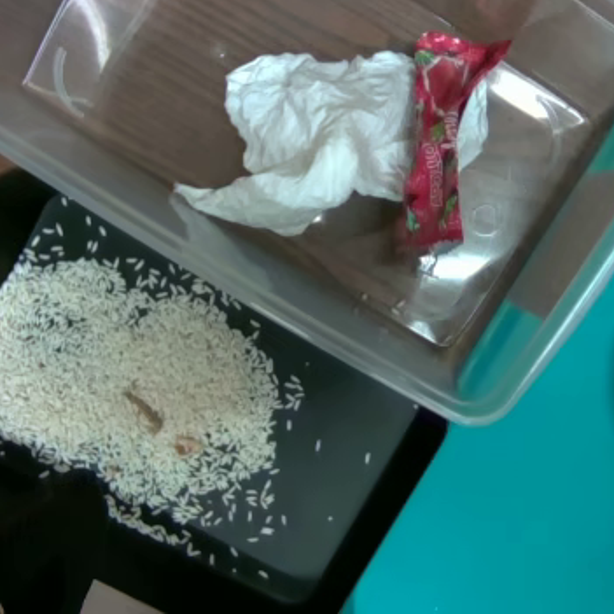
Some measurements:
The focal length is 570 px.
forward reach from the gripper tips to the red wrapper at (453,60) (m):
0.25
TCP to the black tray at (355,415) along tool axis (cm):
21
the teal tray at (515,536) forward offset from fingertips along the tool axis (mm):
182
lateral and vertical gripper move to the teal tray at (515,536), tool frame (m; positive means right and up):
(0.08, -0.22)
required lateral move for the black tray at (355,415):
left
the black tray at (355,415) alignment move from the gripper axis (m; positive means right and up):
(-0.01, -0.14)
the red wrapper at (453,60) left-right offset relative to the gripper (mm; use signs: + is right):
39
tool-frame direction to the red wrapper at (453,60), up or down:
up
